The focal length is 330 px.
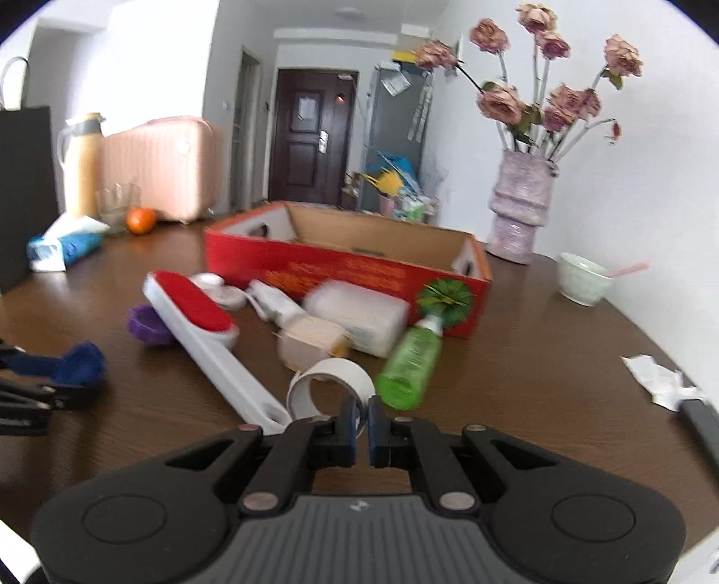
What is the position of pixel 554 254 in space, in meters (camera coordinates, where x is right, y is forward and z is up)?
(0.543, 0.814, 0.196)

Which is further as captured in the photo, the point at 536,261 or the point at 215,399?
the point at 536,261

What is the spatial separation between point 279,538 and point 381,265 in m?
0.309

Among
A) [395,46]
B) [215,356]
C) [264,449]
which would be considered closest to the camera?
[264,449]

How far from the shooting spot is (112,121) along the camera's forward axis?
2.058 meters

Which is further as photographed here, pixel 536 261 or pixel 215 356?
pixel 536 261

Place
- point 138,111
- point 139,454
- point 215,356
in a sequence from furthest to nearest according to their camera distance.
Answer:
1. point 138,111
2. point 215,356
3. point 139,454

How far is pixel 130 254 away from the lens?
47.9 cm

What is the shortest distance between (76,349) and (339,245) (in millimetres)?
458

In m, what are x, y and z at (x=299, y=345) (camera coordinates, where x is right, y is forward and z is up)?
(-0.049, 0.261, -0.016)

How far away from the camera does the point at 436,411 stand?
0.829ft

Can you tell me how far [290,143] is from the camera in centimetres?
430.3

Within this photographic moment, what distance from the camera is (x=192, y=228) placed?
62.8 cm

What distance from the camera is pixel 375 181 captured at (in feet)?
9.076

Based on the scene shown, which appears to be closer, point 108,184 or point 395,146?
point 108,184

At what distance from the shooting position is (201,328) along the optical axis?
251 mm

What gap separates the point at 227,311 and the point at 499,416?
29.3 centimetres

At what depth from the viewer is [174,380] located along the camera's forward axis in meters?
0.242

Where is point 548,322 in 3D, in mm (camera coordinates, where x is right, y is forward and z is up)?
(269, 427, 3)

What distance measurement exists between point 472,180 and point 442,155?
2.440 ft

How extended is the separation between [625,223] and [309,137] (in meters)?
4.701

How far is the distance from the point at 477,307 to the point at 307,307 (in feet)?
0.568

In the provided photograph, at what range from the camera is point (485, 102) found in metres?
0.445
